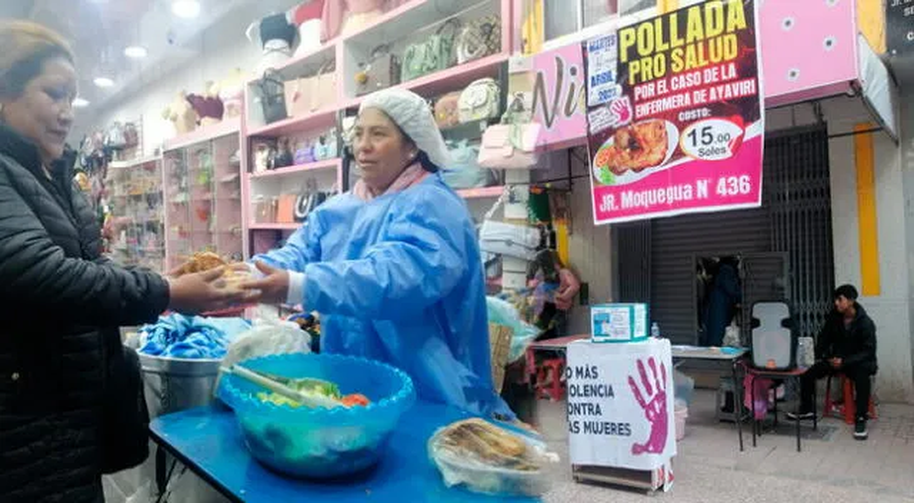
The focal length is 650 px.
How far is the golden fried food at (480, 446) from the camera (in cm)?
113.9
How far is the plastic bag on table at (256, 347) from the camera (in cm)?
165.1
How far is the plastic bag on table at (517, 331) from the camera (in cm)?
275.0
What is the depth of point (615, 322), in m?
3.576
